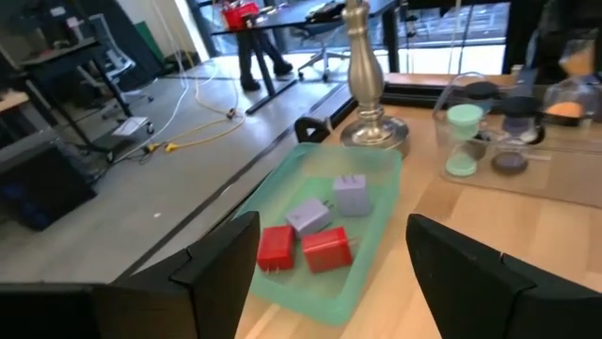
What would you say the width of the lavender charger block @ (354,206) is?
A) 6.9 cm
B) 4.5 cm
C) 1.9 cm
D) 3.0 cm

B

What's the camera's distance to the lavender charger block @ (354,206)?
A) 127.7 cm
B) 44.2 cm
C) 75.1 cm

B

